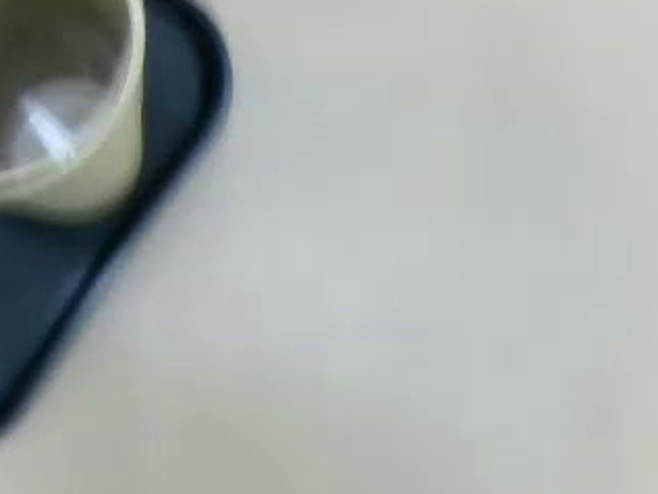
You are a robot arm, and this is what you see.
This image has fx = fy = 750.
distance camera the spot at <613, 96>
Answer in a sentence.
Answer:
The spot at <613, 96> lies at roughly 0.404m from the camera.
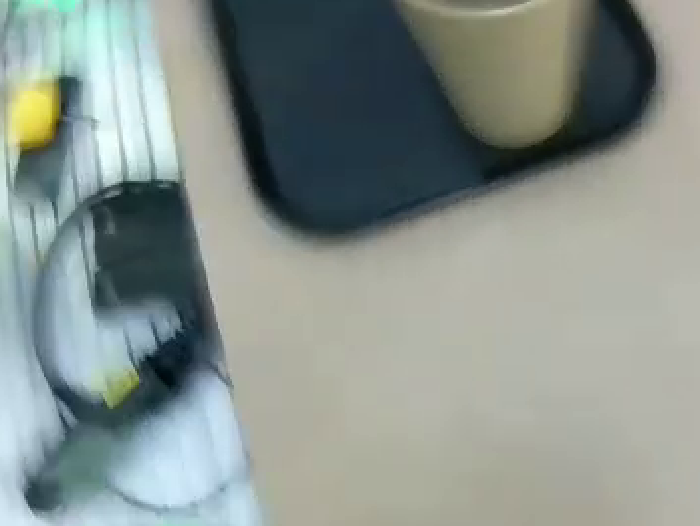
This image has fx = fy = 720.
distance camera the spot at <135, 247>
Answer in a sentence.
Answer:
The spot at <135, 247> lies at roughly 0.628m from the camera.
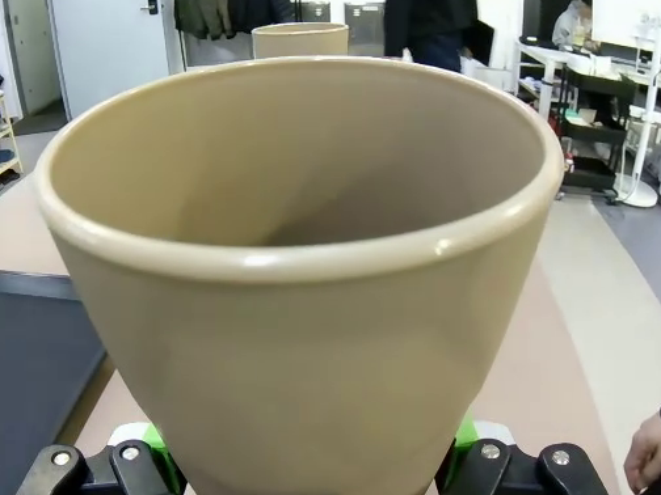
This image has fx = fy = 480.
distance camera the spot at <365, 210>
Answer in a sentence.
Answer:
The spot at <365, 210> lies at roughly 0.122m from the camera.
